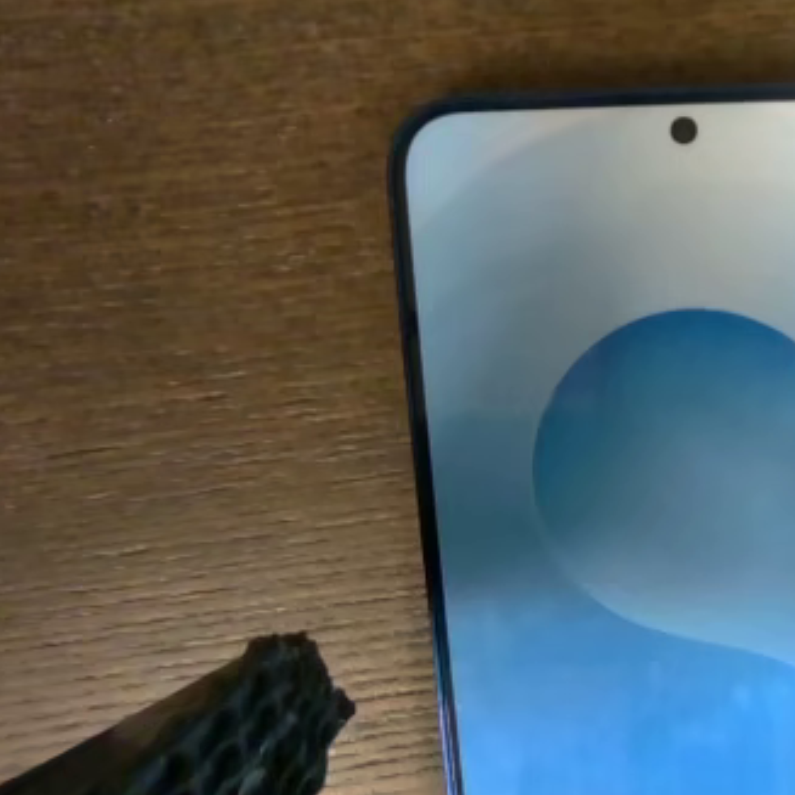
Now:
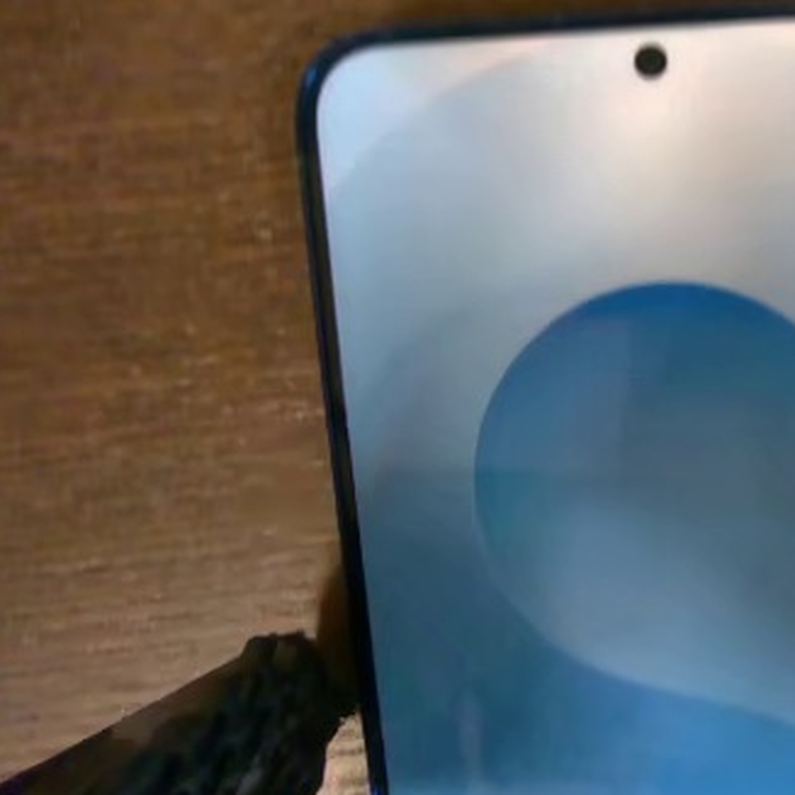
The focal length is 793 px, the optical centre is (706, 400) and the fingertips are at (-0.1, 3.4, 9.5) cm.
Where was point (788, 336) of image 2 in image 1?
[792, 353]
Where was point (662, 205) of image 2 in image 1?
[692, 247]
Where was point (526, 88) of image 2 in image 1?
[582, 150]
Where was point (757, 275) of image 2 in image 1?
[768, 305]
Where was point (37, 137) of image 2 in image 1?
[86, 186]
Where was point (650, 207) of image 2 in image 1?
[682, 249]
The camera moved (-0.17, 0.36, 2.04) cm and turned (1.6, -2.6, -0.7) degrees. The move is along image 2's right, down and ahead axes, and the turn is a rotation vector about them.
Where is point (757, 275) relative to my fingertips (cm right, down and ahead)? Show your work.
Same point in image 1: (768, 305)
Lens distortion: small
Without the rotation = (768, 305) rotated by (-1.6, 2.6, 0.7) degrees = (805, 328)
Parallax in y = 328 − 275 = 53 px
Pixels from centre = 328 − 400 = -72 px
Depth = (focal length × move down − pixels from centre × move ahead) ÷ parallax = (793 × 0.36 − (-72) × 2.04) ÷ 53 = (285.48 − (-146.88)) ÷ 53 = 432.36 ÷ 53 = 8.2 cm
Right of the camera = (x − centre x) × depth ÷ focal length = (757 − 706) × 8.2 ÷ 793 = 0.5 cm
Down from the camera = (y − centre y) × depth ÷ focal length = (275 − 400) × 8.2 ÷ 793 = -1.3 cm
Offset = (right, down, depth) − fingertips = (0.5, -1.3, 8.2) − (-0.1, 3.4, 9.5) = (0.6, -4.7, -1.3) cm
Would closing now pinch that exact spot? no
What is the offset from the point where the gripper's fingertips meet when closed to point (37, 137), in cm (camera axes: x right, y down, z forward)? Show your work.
Same point in image 1: (86, 186)
Lens distortion: small
Without the rotation = (86, 186) rotated by (-1.6, 2.6, 0.7) degrees = (148, 209)
Parallax in x = 148 − 37 = 111 px
Pixels from centre = 148 − 706 = -558 px
Depth = (focal length × move right − pixels from centre × move ahead) ÷ parallax = (793 × (-0.17) − (-558) × 2.04) ÷ 111 = (-134.81 − (-1138.32)) ÷ 111 = 1003.51 ÷ 111 = 9.0 cm
Right of the camera = (x − centre x) × depth ÷ focal length = (37 − 706) × 9.0 ÷ 793 = -7.6 cm
Down from the camera = (y − centre y) × depth ÷ focal length = (137 − 400) × 9.0 ÷ 793 = -3.0 cm
Offset = (right, down, depth) − fingertips = (-7.6, -3.0, 9.0) − (-0.1, 3.4, 9.5) = (-7.5, -6.4, -0.5) cm
Would closing now pinch that exact spot? no
